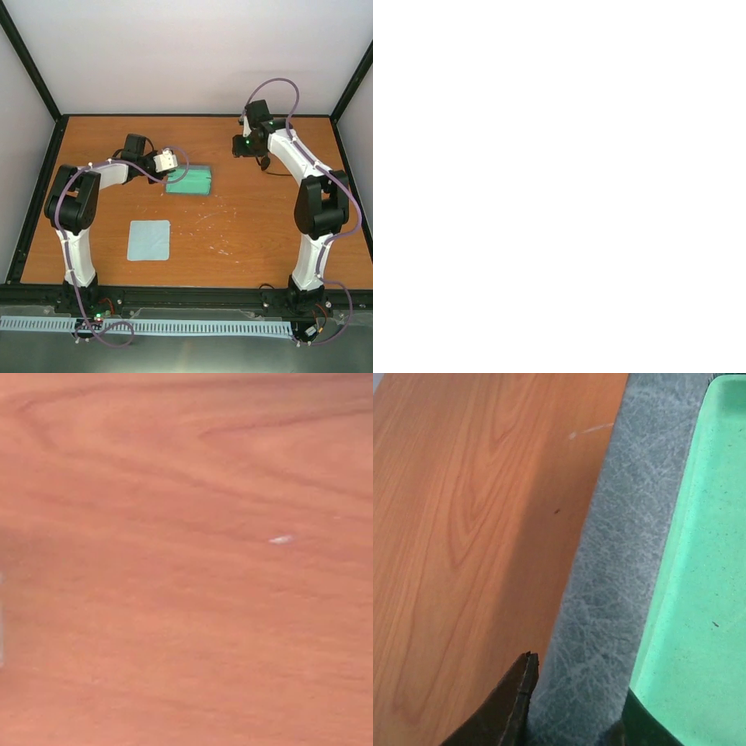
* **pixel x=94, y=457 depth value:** 22.5 cm
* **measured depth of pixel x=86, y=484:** 22.5 cm
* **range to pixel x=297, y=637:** 21.6 cm
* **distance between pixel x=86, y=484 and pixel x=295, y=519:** 7.3 cm
